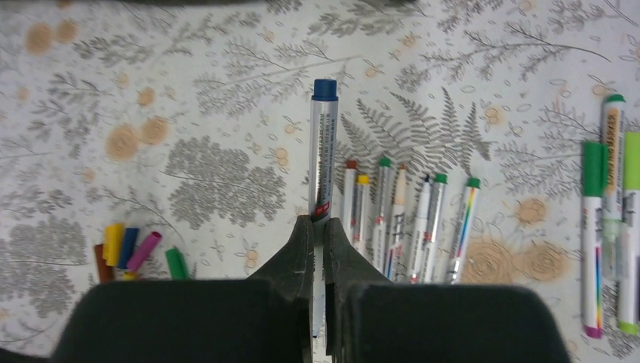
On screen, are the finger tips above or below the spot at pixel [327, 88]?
Below.

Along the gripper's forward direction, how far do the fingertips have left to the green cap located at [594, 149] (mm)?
~90 mm.

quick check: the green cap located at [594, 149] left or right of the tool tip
Right.

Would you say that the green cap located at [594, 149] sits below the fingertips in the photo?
No.

